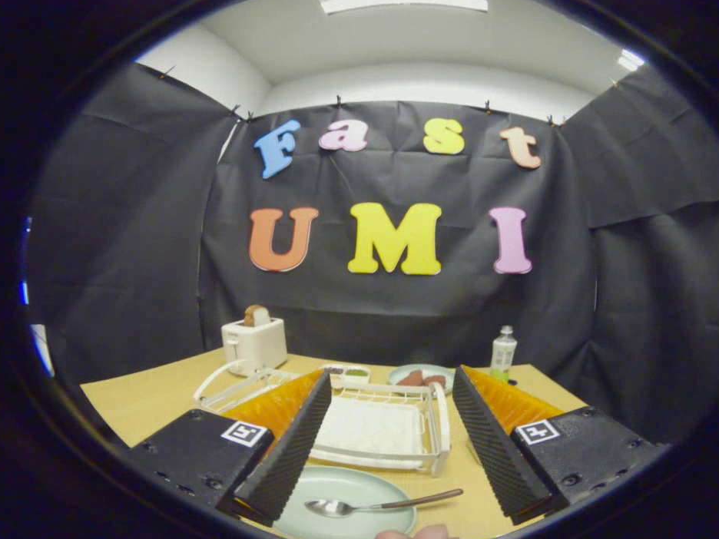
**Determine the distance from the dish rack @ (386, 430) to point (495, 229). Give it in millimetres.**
863

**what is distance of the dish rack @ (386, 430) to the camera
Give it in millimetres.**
362

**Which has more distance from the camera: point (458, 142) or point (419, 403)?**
point (458, 142)

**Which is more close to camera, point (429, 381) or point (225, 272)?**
point (429, 381)

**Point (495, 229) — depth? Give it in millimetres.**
850

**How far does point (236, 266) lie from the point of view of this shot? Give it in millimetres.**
990

